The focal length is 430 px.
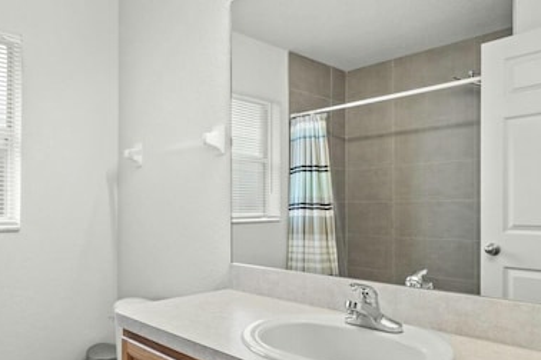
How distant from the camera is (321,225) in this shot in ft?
5.24

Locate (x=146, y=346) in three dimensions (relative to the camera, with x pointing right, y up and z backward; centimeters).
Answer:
(-38, -51, -123)

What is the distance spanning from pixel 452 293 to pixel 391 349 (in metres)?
0.25

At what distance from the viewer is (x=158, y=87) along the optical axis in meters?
2.22

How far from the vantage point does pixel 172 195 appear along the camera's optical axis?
211 cm

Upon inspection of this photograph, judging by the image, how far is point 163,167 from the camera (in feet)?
7.10

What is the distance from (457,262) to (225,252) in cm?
92

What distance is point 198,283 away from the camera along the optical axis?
1962mm

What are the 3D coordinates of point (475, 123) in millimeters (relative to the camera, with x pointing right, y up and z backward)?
(541, 146, -1283)

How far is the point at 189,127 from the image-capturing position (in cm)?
204

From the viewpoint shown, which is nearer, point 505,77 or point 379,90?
point 505,77

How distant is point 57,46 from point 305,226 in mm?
1670

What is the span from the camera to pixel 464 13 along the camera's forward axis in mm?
1336

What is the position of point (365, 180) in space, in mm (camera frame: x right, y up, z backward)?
(305, -8, -1498)

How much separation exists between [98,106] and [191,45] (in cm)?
72

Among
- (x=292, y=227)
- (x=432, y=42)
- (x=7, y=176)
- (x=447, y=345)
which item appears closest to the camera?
(x=447, y=345)

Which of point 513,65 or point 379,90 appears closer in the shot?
point 513,65

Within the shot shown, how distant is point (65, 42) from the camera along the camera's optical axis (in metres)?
2.25

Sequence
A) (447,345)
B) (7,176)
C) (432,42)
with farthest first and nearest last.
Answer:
(7,176), (432,42), (447,345)

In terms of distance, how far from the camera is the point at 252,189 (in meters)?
1.79

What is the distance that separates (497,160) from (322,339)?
68 centimetres

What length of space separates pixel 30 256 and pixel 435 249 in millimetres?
1852
